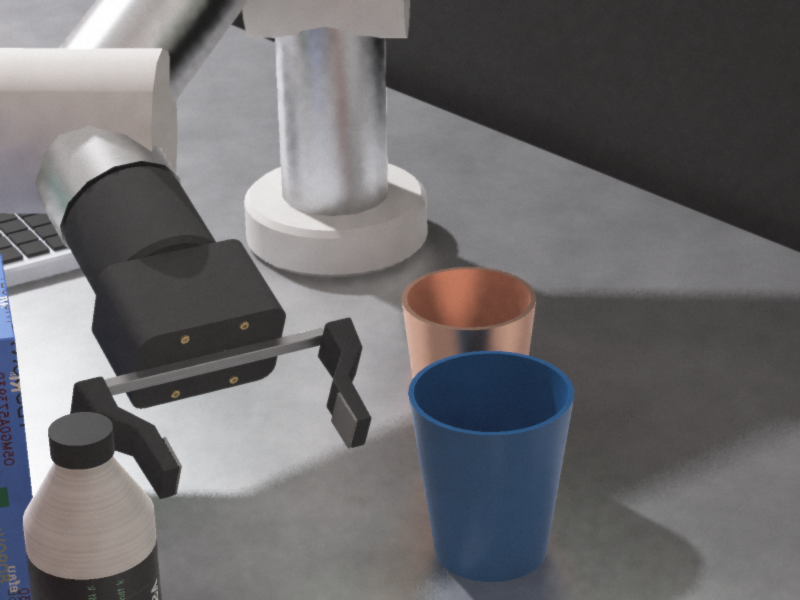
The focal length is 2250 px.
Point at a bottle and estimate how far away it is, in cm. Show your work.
Location: (90, 520)
Edge pixels: (24, 513), (152, 503)
Apparent span = √((152 − 24)² + (513 − 503)²) = 128 px
Real span ≈ 6.0 cm
Distance from the camera = focal length × real span ÷ apparent span = 2250 × 6.0 ÷ 128 = 105.5 cm
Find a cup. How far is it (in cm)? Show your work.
Location: (491, 471)
Edge pixels: (491, 351), (491, 581)
Apparent span = 581 − 351 = 230 px
Real span ≈ 12.3 cm
Distance from the camera = focal length × real span ÷ apparent span = 2250 × 12.3 ÷ 230 = 120.3 cm
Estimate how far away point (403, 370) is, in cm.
140.0
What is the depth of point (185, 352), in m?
1.169
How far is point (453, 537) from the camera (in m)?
1.191
